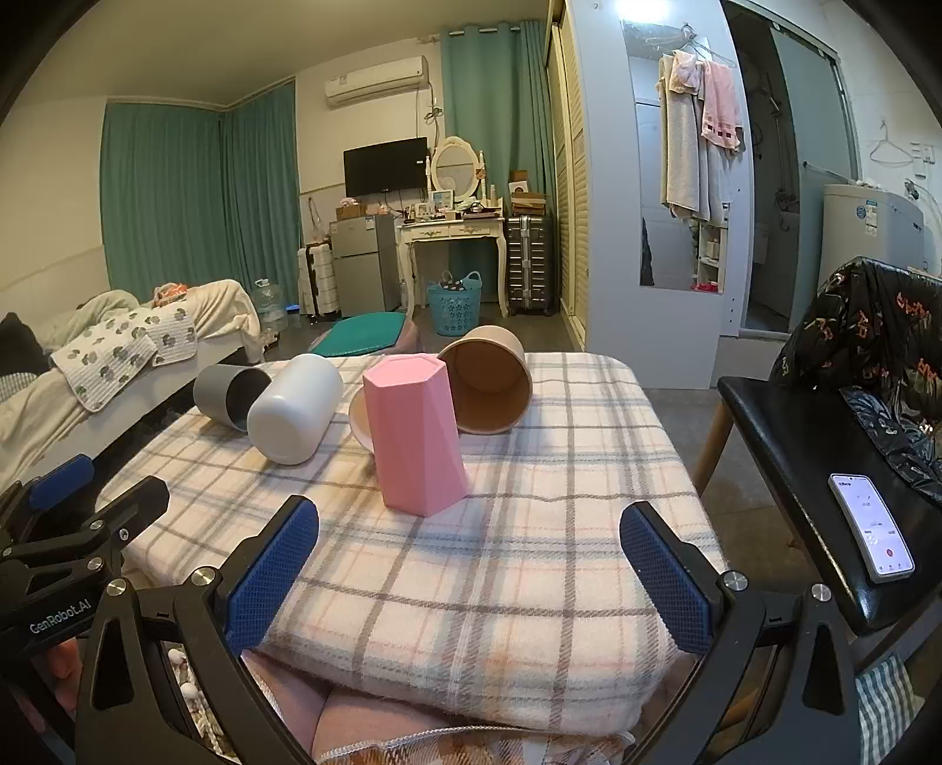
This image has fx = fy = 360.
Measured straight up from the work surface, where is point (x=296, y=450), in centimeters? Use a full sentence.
Point (x=296, y=450) is 1.8 cm above the work surface.
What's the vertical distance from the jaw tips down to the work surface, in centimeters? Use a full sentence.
To bring its tips level with the work surface, the hand must descend 8.7 cm.
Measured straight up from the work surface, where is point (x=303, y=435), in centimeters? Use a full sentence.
Point (x=303, y=435) is 3.1 cm above the work surface.
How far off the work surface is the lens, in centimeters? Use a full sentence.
The lens's height over the work surface is 18.0 cm.
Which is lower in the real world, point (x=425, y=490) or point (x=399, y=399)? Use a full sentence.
Of point (x=425, y=490) and point (x=399, y=399), point (x=425, y=490) is lower.
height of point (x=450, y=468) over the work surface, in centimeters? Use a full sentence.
Point (x=450, y=468) is 2.8 cm above the work surface.
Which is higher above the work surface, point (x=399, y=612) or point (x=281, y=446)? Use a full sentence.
The one that's higher is point (x=281, y=446).
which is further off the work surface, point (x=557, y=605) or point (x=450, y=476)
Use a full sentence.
The one that's higher is point (x=450, y=476).
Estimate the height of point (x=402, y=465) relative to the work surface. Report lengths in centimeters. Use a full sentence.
Measured up from the work surface, point (x=402, y=465) is at 3.9 cm.
